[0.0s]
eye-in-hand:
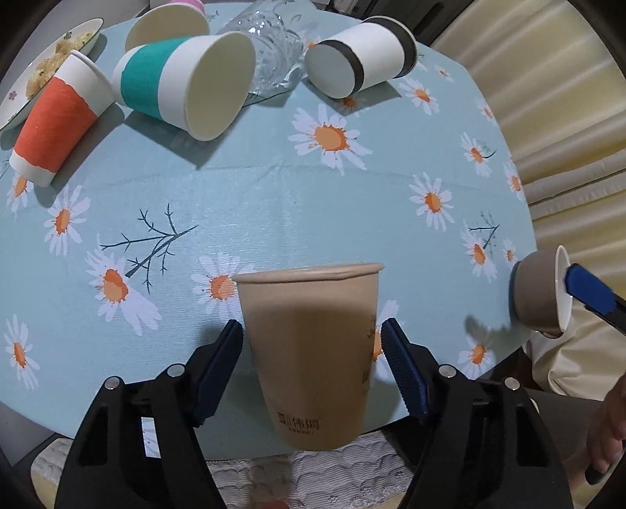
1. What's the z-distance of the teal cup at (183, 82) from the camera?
Depth: 3.2 in.
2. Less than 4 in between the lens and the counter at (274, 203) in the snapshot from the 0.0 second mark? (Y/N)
N.
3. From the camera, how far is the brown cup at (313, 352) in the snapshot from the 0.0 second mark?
It's 3.3 in away.
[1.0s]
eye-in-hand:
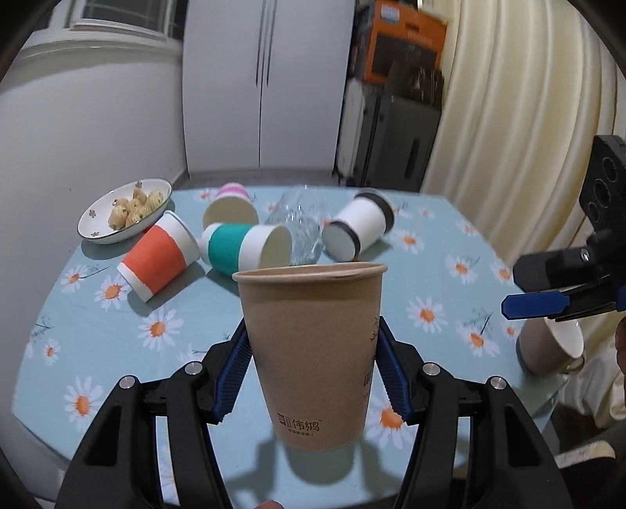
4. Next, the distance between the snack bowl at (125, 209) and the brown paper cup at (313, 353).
roughly 16.8 in
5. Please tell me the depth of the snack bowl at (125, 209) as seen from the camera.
I'd estimate 12.7 in.
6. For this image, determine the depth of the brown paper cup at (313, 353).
I'd estimate 3.2 in.
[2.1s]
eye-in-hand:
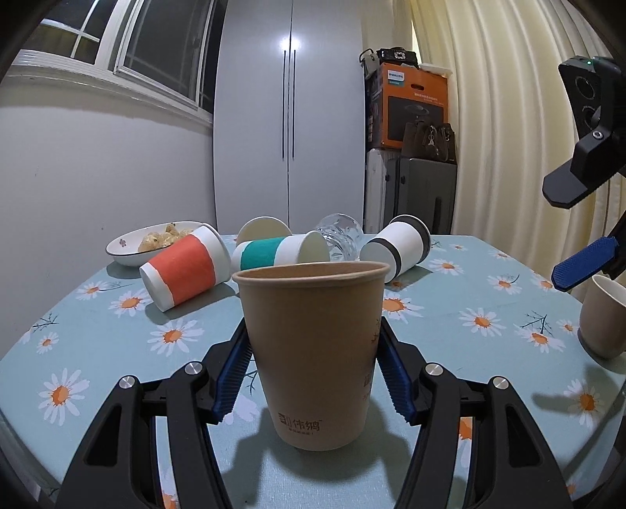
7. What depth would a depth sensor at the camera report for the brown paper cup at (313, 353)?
It's about 3.2 in away.
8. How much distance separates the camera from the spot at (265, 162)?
That's 56.8 in.
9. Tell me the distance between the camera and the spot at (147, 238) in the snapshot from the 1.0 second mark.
Roughly 8.7 in from the viewpoint.
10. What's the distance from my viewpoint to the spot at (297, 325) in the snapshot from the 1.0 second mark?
Its depth is about 3.2 in.
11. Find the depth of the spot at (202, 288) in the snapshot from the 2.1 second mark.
9.6 in or so.
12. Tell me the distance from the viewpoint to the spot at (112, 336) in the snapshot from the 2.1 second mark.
6.8 in or so.
